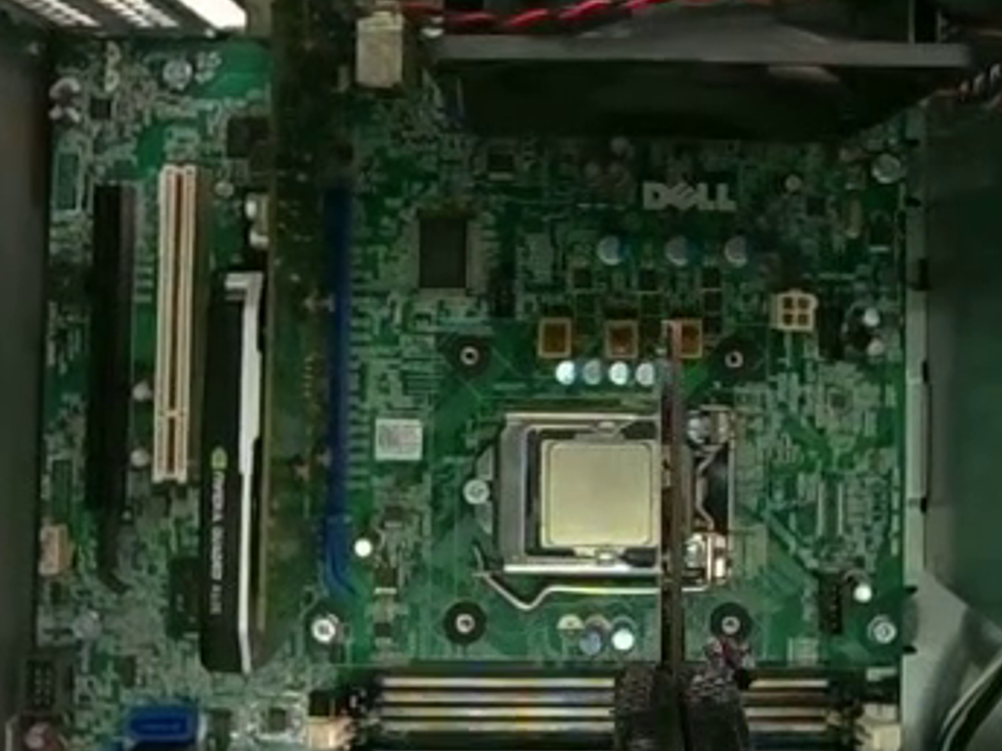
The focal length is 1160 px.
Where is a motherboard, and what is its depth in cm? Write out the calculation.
Position in the image: (365, 342)
Edges: (45, 462), (904, 462)
Span in pixels = 904 - 45 = 859 px
True span ≈ 24.3 cm
Depth = focal length * true span / span in pixels = 1160 * 24.3 / 859 = 32.8 cm
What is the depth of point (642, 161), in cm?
33.3
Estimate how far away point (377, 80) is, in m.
0.31
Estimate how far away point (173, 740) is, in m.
0.32
